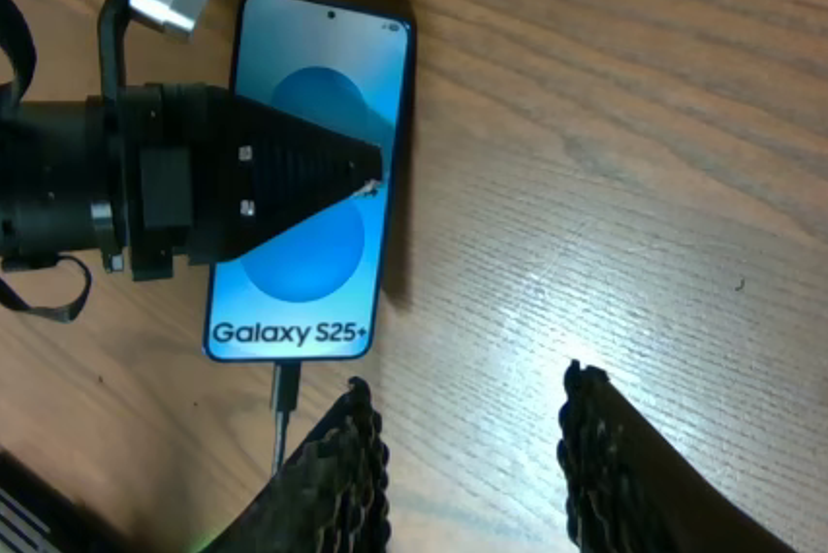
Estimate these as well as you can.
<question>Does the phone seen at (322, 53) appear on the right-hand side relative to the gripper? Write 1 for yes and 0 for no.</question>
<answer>0</answer>
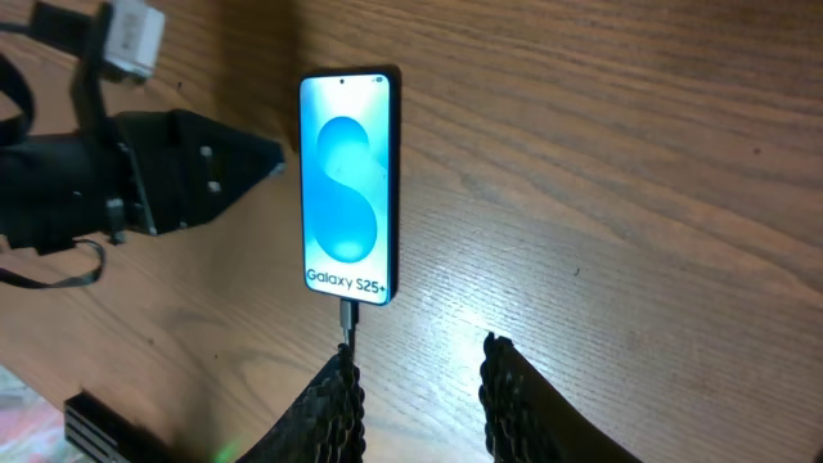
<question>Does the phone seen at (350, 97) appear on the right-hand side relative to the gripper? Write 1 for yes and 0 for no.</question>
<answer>0</answer>
